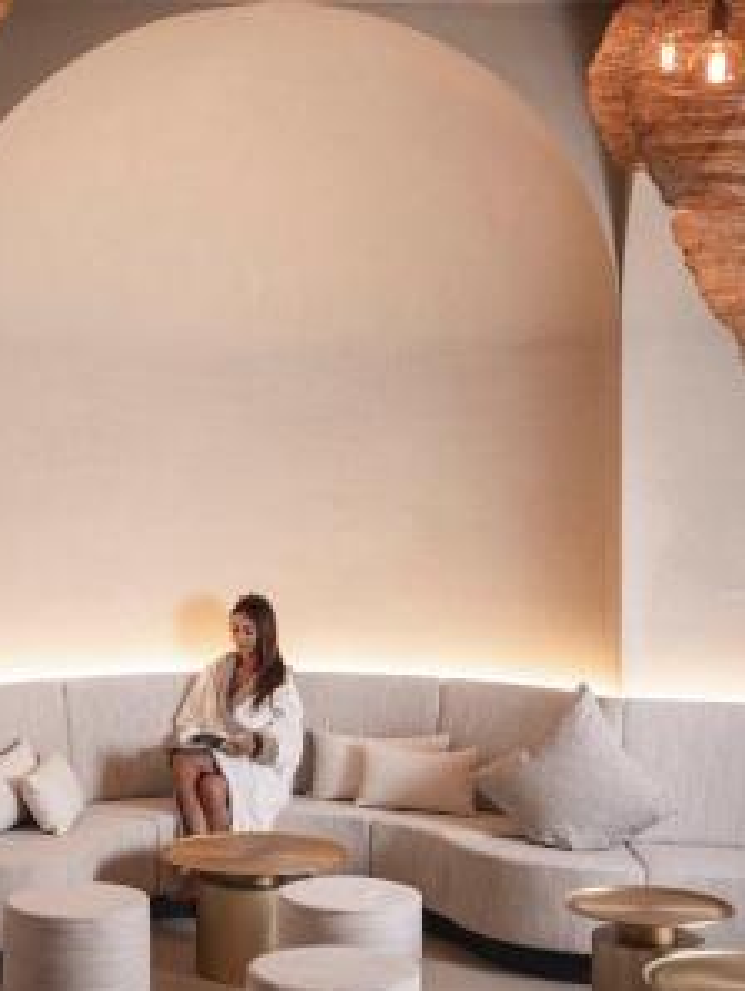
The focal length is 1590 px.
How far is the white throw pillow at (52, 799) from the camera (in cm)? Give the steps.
Edge pixels: (37, 763), (72, 827)
Physical size ~ 30.3 cm
Size in the image = sqrt((72 - 37)**2 + (827 - 763)**2) = 73 px
Distance = focal length * physical size / size in the image = 1590 * 30.3 / 73 = 660.0 cm
